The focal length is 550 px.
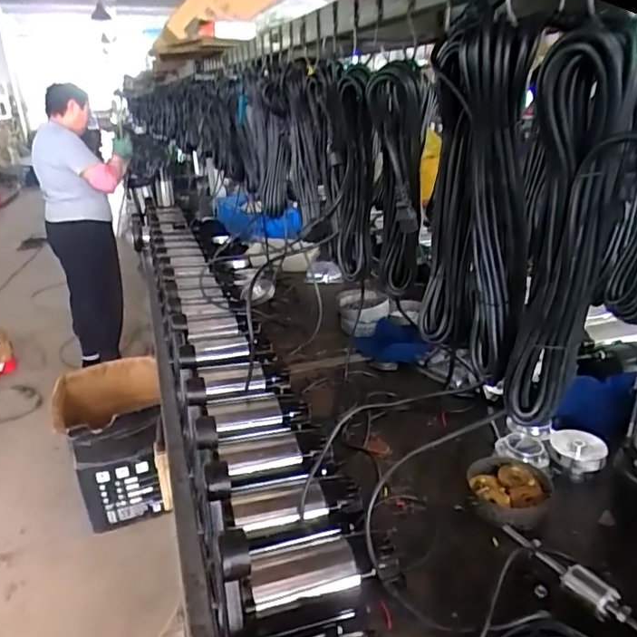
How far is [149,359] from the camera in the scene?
2.052 m

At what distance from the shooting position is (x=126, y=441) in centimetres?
175.8

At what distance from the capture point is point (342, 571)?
67.3 centimetres

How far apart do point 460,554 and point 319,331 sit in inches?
29.15

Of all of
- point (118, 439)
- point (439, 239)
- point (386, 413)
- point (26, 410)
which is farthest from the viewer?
point (26, 410)

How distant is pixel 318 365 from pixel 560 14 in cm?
94.5

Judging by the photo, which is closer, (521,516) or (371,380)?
(521,516)

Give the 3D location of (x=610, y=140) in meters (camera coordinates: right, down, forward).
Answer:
(0.217, -0.132, 0.406)

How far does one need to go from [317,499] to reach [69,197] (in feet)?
6.681

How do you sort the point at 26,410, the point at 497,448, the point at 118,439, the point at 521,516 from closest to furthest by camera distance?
the point at 521,516 < the point at 497,448 < the point at 118,439 < the point at 26,410

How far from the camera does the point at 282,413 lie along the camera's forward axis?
99.9 centimetres

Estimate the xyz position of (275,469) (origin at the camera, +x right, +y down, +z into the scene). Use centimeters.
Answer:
(-6.8, 24.4, 87.7)

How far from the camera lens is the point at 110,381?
203.9 cm

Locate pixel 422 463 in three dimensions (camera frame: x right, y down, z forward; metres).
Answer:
(0.196, 0.273, 1.021)

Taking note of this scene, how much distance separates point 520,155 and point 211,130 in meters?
1.724

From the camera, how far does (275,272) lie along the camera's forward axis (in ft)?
6.161

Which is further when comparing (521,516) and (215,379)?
(215,379)

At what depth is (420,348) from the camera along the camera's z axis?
130.6 centimetres

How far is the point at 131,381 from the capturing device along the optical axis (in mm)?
2035

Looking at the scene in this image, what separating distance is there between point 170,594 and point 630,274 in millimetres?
1645

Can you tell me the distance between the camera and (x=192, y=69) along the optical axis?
7.713 feet

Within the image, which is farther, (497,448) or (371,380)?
(371,380)

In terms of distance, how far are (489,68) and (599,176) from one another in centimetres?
14.9
